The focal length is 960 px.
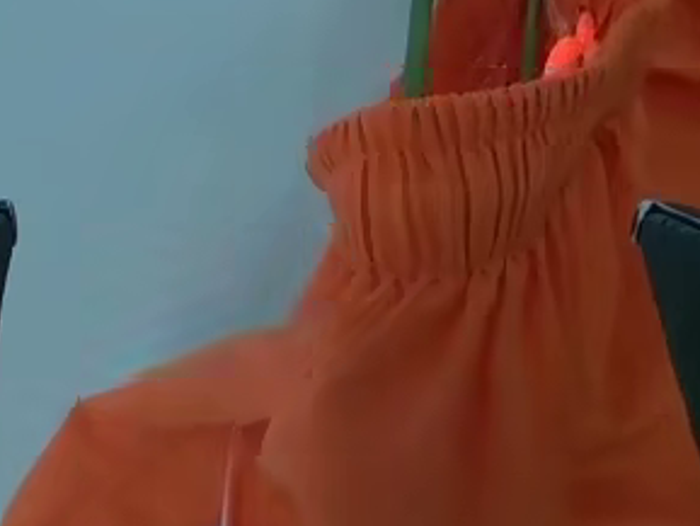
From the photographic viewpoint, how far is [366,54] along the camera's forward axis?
0.299 metres

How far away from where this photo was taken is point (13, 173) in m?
0.323

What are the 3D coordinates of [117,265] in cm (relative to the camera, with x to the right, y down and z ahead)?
(-7.4, 0.1, 29.6)

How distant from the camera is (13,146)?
1.074 feet

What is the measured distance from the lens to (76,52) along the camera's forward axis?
33.5 cm

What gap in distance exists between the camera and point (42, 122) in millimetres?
328

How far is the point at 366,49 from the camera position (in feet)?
0.982

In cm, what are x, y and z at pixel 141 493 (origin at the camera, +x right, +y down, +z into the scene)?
(-5.2, 5.7, 23.6)

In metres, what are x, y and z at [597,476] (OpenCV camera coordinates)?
(0.051, 0.044, 0.210)

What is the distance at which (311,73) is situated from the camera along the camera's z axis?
30.2 centimetres

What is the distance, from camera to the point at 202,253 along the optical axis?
28.9 centimetres

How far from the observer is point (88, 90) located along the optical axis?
0.327 meters
